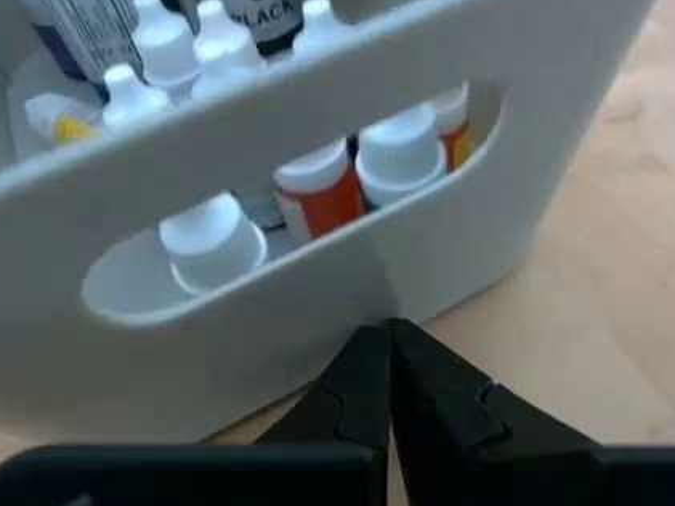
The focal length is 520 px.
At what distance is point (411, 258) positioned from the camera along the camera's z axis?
9.7cm

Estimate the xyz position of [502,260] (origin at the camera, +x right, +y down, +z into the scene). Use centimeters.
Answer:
(3.7, 0.2, 11.8)

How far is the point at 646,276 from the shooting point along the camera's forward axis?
12.7 centimetres

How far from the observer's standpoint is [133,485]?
3.5 cm

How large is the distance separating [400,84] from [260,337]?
5.2 cm

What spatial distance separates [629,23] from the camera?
0.074 meters

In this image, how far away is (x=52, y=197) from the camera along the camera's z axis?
5.4cm

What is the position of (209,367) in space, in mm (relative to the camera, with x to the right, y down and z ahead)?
(-23, 21, 94)

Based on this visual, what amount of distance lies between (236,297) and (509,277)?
77 millimetres

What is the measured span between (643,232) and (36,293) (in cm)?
13.7

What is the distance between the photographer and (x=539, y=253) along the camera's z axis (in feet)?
0.441

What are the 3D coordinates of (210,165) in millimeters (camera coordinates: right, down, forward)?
(-15, -10, 60)

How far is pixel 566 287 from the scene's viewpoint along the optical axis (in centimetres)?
12.8

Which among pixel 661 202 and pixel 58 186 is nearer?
pixel 58 186

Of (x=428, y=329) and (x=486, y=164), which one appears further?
(x=428, y=329)

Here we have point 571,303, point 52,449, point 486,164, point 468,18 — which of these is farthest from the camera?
point 571,303

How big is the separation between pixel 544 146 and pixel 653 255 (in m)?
0.063

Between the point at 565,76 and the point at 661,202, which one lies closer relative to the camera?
the point at 565,76

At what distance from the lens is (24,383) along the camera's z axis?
2.94 inches

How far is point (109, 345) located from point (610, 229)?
12.3cm

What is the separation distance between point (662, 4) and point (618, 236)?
115 millimetres

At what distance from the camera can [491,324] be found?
0.125 metres

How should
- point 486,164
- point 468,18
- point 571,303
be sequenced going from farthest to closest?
1. point 571,303
2. point 486,164
3. point 468,18
